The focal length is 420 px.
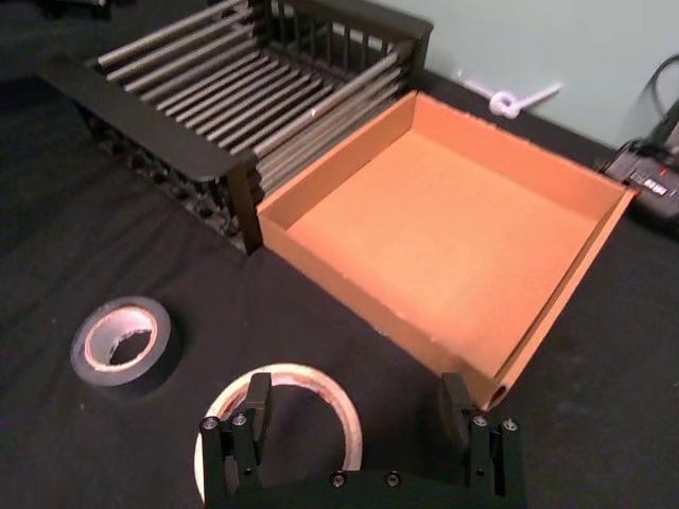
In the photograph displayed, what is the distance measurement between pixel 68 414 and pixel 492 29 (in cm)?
47.7

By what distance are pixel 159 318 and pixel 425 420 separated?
0.579ft

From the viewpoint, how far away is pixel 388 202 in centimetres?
35.6

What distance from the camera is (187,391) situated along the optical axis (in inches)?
10.19

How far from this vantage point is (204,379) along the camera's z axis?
26.4cm

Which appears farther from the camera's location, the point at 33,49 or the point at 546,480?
the point at 33,49

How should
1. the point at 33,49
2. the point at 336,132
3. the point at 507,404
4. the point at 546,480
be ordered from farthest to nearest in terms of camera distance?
1. the point at 33,49
2. the point at 336,132
3. the point at 507,404
4. the point at 546,480

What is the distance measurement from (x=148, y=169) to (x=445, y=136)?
10.70 inches

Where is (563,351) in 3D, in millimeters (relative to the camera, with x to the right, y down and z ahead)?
(146, 60, 274)

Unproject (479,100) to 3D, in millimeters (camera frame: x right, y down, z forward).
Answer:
(147, -173, 446)

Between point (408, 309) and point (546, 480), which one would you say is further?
point (408, 309)

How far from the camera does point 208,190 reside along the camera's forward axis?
33.0cm

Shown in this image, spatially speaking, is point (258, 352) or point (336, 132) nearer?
point (258, 352)

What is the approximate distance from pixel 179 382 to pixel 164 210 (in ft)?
0.513

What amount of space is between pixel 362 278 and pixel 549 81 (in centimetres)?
28.0

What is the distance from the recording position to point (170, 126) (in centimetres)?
28.0

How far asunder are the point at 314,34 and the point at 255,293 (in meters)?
0.294

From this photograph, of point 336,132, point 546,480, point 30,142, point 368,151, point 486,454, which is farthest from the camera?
point 30,142

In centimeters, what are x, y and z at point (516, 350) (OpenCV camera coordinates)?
(11.4, 5.9, 27.2)

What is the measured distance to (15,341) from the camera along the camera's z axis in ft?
0.916

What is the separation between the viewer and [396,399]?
0.255m

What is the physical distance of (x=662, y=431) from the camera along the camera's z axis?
24.3 centimetres

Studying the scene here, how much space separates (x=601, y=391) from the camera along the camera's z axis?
0.257 meters
